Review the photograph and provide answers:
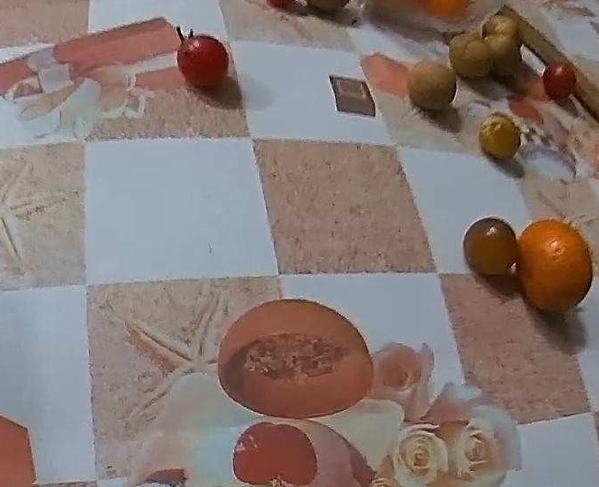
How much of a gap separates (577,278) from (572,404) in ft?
0.17

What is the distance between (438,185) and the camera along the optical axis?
9.44 inches

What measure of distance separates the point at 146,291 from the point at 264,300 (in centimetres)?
4.0

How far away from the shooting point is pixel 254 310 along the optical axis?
182 mm

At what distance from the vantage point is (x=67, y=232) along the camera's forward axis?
178 mm

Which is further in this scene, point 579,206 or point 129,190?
point 579,206

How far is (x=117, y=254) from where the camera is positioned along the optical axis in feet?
0.58

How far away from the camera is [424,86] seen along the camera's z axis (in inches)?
9.93

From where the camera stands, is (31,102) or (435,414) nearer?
(435,414)

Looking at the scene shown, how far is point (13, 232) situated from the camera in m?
0.17

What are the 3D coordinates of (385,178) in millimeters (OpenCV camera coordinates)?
(37, -28, 232)

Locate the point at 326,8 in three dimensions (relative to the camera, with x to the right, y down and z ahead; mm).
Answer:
(19, -131, 282)

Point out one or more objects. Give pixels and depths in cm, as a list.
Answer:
- checkered tablecloth [171, 186]: 19.9 cm

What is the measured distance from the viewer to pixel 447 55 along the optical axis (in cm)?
30.1

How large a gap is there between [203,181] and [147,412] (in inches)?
3.55

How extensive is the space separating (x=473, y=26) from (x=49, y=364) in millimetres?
291

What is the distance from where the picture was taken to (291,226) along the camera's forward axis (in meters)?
0.20
